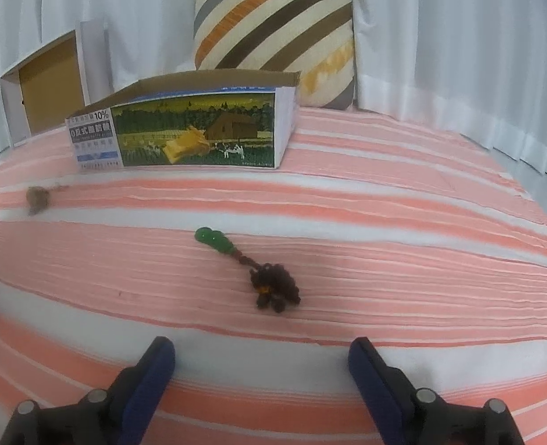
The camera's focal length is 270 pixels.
the spot at pixel <313, 123> depth value: 18.1 inches
the spot at pixel <429, 309> depth: 5.2 inches
closer to viewer the spot at pixel <87, 92> vs the spot at pixel <465, 388>: the spot at pixel <465, 388>
the spot at pixel <389, 213> distance from lens: 8.5 inches
the spot at pixel <120, 316> camera depth: 4.8 inches
the spot at pixel <389, 213> to the spot at pixel <429, 309> straight line: 3.9 inches
depth of the spot at pixel <350, 196>: 9.2 inches
